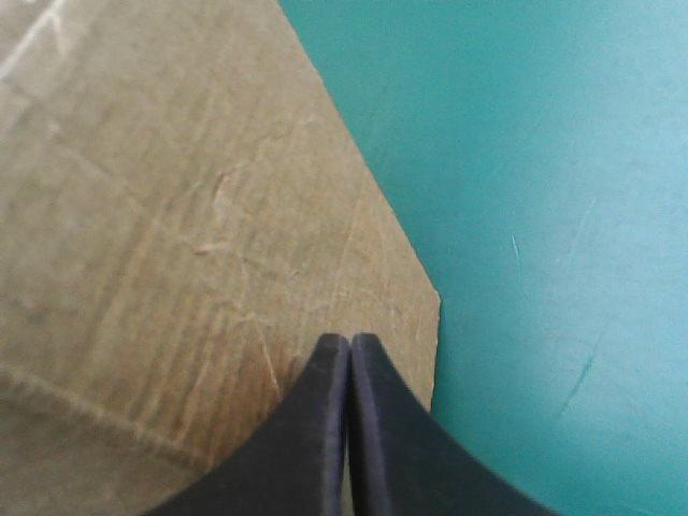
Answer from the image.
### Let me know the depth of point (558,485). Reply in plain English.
Depth: 188 millimeters.

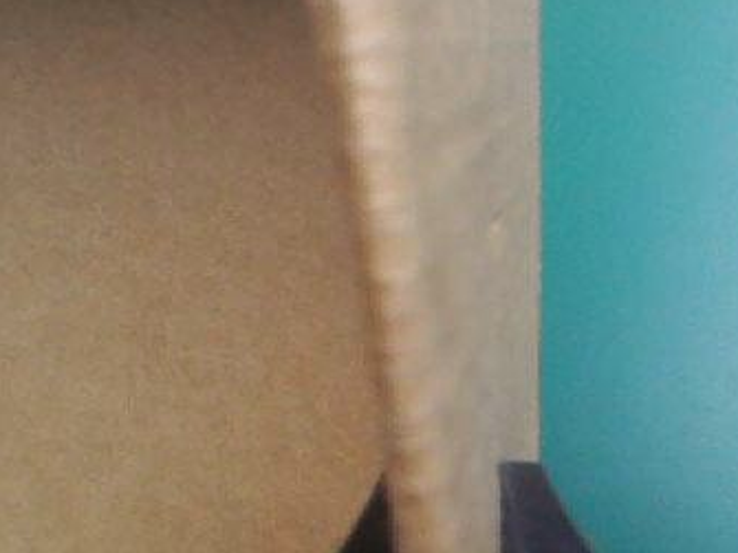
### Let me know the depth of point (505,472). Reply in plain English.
Depth: 114 millimeters.

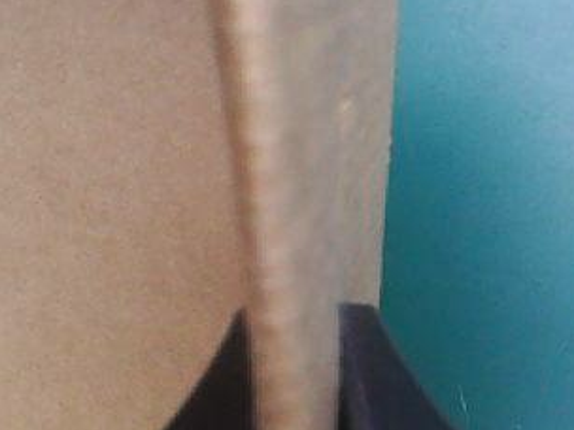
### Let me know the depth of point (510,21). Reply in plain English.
Depth: 287 millimeters.

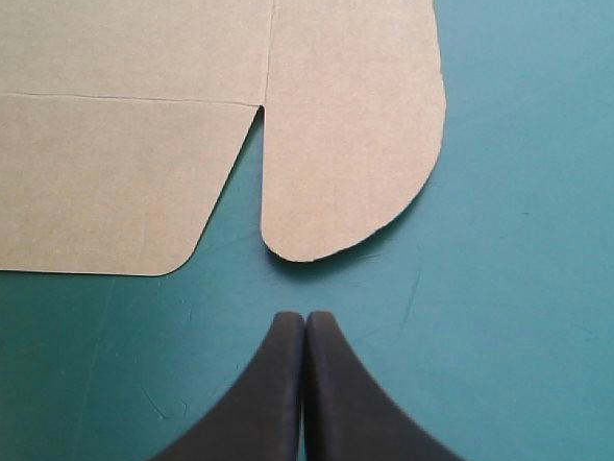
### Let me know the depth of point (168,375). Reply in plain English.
Depth: 206 millimeters.

